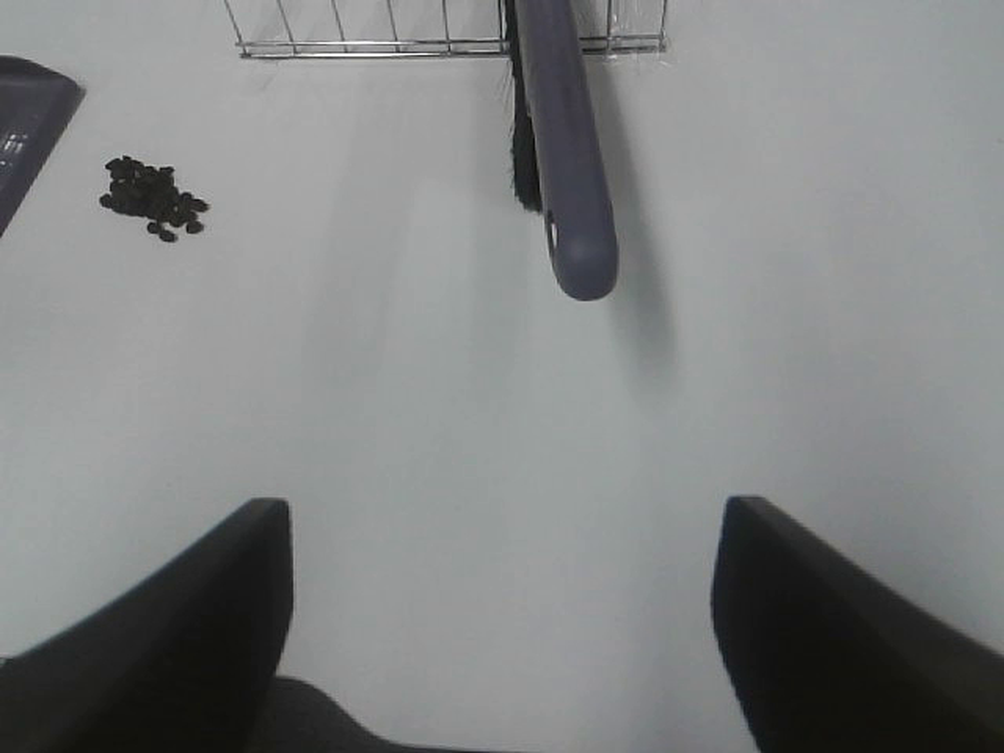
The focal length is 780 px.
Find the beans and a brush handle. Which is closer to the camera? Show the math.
Beans: pixel (151, 196), depth ≈ 50.6 cm
Brush handle: pixel (557, 141), depth ≈ 33.2 cm
Depths: 33.2 < 50.6
Closer to the camera: brush handle
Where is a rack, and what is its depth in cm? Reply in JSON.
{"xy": [391, 30], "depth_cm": 56.8}
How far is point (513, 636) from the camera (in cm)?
38.3
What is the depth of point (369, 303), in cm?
46.6
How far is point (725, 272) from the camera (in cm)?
46.1
